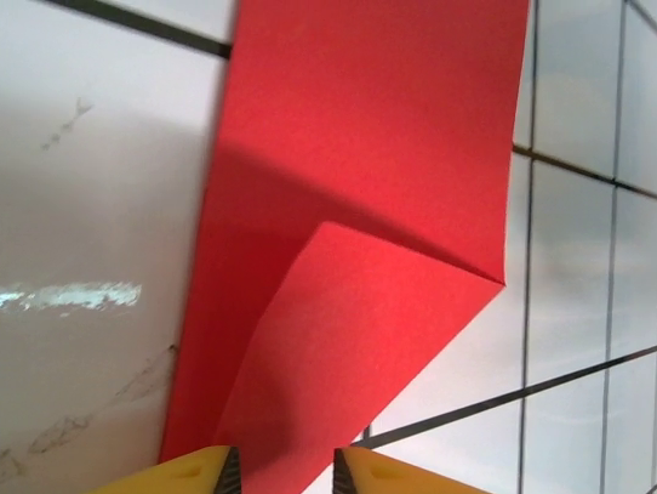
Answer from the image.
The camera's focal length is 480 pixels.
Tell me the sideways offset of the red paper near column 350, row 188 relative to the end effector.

right by 0.7 in

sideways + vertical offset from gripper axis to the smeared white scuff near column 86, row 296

left by 1.5 in, up by 1.2 in

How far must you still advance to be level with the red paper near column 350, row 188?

approximately 2.3 in

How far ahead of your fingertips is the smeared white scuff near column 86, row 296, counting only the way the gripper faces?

approximately 0.5 in

